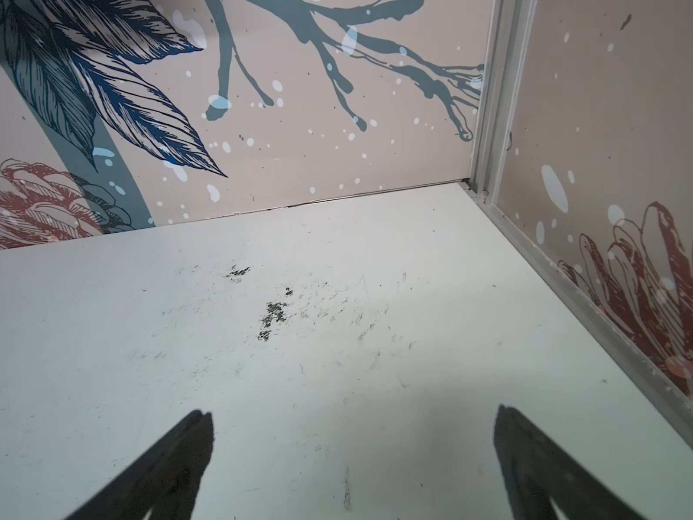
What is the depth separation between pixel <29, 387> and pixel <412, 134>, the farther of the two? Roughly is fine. 19 centimetres.
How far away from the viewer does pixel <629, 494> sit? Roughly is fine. 17 centimetres.
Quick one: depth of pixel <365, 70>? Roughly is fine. 41 centimetres.
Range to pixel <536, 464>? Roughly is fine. 7 centimetres.
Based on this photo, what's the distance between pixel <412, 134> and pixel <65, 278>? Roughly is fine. 53 centimetres.
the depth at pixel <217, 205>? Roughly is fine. 50 centimetres.
